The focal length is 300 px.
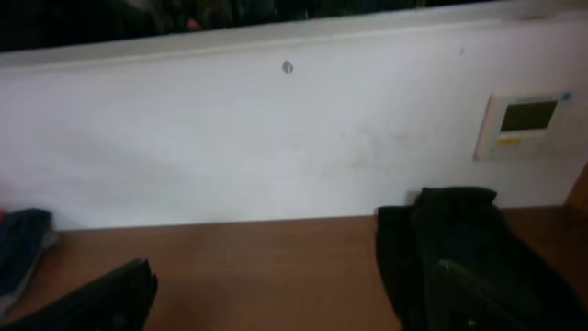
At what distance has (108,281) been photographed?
0.242 feet

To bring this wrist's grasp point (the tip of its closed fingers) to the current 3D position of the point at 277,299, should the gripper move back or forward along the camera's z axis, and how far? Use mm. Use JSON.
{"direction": "forward", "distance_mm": 410}

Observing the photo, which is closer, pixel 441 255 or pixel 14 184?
pixel 441 255

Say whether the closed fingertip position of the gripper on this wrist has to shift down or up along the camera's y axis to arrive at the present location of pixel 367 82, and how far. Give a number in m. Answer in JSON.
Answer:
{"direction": "up", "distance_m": 0.172}

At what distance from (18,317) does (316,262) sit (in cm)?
53.4

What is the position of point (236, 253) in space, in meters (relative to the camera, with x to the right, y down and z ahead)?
(-0.110, 0.178, 0.598)

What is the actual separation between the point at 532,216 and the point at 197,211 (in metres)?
0.712

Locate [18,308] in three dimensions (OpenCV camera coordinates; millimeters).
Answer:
(-493, 260, 536)

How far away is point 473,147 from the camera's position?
22.05 inches

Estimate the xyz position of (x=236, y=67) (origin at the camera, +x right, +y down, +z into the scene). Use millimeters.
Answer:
(-90, -159, 487)

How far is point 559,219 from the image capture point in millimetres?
604

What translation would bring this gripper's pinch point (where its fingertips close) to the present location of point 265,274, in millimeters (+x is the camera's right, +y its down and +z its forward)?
(-48, 167, 454)

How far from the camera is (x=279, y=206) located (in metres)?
0.649

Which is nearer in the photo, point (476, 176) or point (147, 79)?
point (147, 79)

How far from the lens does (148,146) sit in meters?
0.574

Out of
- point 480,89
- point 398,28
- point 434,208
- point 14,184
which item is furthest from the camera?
point 14,184

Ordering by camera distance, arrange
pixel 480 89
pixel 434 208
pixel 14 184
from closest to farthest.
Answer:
pixel 480 89, pixel 434 208, pixel 14 184

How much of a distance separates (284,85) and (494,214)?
0.460m

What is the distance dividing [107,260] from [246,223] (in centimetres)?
29.5

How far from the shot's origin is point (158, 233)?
667 mm

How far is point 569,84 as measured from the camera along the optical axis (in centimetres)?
48.5

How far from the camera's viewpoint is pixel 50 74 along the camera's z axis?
502 mm

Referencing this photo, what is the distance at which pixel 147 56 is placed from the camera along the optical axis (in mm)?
480

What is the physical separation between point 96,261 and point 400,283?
59.8cm

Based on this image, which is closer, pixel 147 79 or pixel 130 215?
pixel 147 79

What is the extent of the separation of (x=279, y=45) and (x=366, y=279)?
420mm

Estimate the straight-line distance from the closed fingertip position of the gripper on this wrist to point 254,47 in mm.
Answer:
438
